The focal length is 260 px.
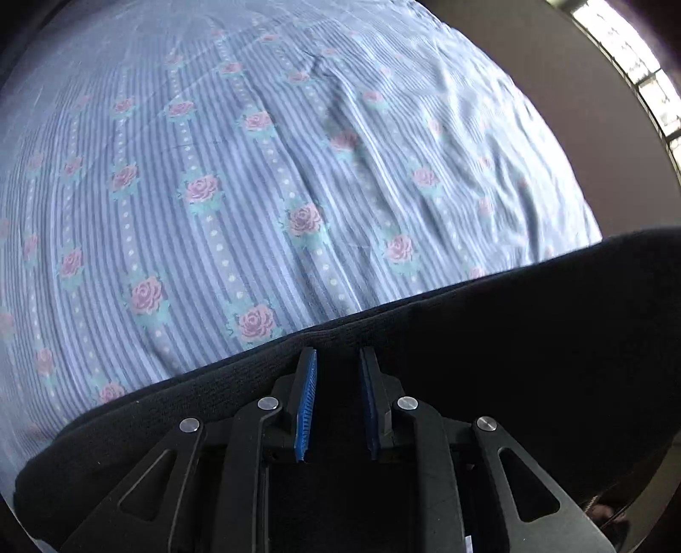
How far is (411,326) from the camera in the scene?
5.64 inches

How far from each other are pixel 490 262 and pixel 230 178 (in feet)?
0.74

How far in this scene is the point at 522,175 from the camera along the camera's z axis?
0.26 meters

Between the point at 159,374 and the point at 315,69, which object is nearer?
the point at 159,374

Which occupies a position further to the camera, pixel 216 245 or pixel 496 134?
pixel 496 134

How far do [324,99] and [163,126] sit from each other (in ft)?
0.46

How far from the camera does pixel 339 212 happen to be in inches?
6.89

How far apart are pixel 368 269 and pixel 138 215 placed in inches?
6.49

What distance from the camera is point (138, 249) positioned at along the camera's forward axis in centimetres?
13.1

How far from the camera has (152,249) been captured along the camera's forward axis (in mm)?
134

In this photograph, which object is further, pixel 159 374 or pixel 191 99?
pixel 191 99

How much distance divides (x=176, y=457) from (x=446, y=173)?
26.6 centimetres

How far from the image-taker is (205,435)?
64 millimetres

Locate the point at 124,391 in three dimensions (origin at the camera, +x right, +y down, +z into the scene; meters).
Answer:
(-0.136, 0.065, 0.115)

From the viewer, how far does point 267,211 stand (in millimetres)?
160

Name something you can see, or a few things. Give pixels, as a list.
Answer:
- window (639, 68)

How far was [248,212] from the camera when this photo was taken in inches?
6.17

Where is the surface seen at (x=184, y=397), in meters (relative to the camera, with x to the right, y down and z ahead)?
(-0.082, 0.058, 0.113)
